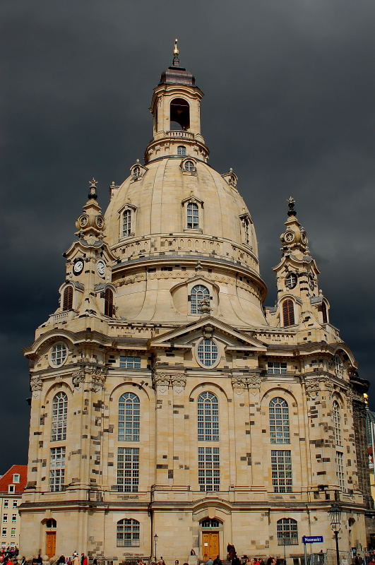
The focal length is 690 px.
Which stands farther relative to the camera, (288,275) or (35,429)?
(288,275)

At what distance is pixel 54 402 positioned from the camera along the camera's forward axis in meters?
57.2

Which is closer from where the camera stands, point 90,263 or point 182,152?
point 90,263

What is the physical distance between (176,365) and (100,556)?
50.9 feet

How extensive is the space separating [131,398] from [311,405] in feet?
50.3

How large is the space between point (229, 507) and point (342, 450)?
12.8 meters

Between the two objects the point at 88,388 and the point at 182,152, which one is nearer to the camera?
the point at 88,388

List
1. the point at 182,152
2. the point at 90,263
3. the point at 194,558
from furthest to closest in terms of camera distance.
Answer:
the point at 182,152 > the point at 90,263 > the point at 194,558

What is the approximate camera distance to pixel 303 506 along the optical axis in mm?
56344

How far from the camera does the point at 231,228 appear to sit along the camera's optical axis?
7056cm

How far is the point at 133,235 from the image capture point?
227 feet

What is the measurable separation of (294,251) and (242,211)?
7475 mm

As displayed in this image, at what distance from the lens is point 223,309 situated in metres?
63.8

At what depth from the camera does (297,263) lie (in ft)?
224

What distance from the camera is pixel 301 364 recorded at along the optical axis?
60.8 metres

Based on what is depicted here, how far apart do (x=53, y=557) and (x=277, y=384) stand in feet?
74.8

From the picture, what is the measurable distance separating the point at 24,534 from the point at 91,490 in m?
6.82

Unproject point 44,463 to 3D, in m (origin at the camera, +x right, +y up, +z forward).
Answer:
(-11.50, -14.53, 55.59)

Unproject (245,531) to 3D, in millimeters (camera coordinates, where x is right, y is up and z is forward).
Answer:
(4413, -18971, 52812)

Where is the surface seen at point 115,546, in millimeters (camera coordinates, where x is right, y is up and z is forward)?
(-5454, -19970, 52469)

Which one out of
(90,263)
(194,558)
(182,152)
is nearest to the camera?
(194,558)

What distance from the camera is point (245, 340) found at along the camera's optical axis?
57938 millimetres

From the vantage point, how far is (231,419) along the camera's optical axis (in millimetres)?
56594
